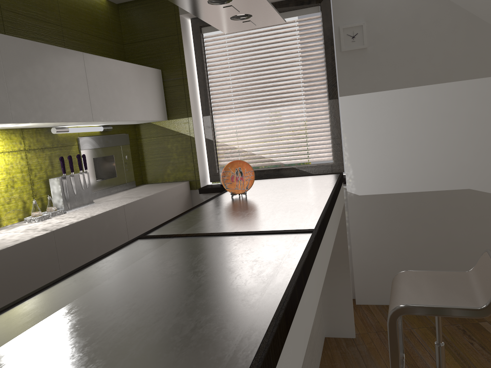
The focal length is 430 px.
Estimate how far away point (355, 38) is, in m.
3.077
